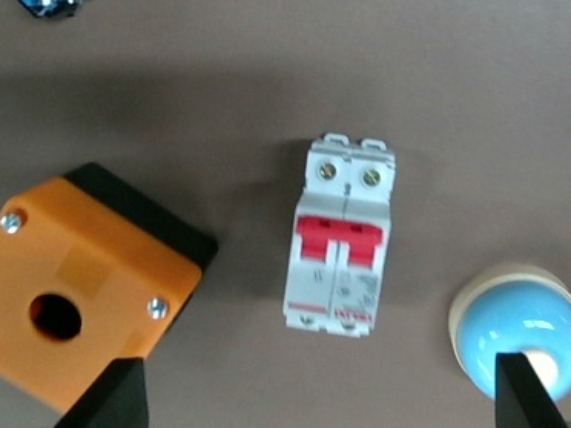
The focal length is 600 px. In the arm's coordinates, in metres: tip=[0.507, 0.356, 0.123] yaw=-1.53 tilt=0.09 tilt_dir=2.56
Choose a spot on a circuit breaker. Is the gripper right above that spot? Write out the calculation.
Circuit breaker: pixel (343, 237)
Going straight down, the gripper lands at: (337, 279)
Error right in the image ≈ 0.002 m
Error up in the image ≈ 0.018 m
Image right, in the arm's axes = (cos(yaw), sin(yaw)) = (cos(-1.53), sin(-1.53)) = (0.041, -0.999)
Image up, in the arm's axes = (-sin(yaw), cos(yaw)) = (0.999, 0.041)
Move = error right · image right + error up · image up = 0.002 · (0.041, -0.999) + 0.018 · (0.999, 0.041) = (0.018, -0.001) m
Target = tip + move = (0.507, 0.356) + (0.018, -0.001) = (0.525, 0.355) m
Distance to move = √(0.018² + (-0.001)²) = 0.018 m
Lined up (within 0.02 m)? 0.018 < 0.02, so yes
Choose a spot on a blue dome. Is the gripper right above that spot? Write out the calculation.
Blue dome: pixel (519, 332)
Going straight down, the gripper lands at: (337, 279)
Error right in the image ≈ 0.075 m
Error up in the image ≈ -0.036 m
Image right, in the arm's axes = (cos(yaw), sin(yaw)) = (cos(-1.53), sin(-1.53)) = (0.041, -0.999)
Image up, in the arm's axes = (-sin(yaw), cos(yaw)) = (0.999, 0.041)
Move = error right · image right + error up · image up = 0.075 · (0.041, -0.999) + (-0.036) · (0.999, 0.041) = (-0.033, -0.076) m
Target = tip + move = (0.507, 0.356) + (-0.033, -0.076) = (0.474, 0.280) m
Distance to move = √((-0.033)² + (-0.076)²) = 0.083 m
Lined up (within 0.02 m)? 0.083 ≥ 0.02, so no
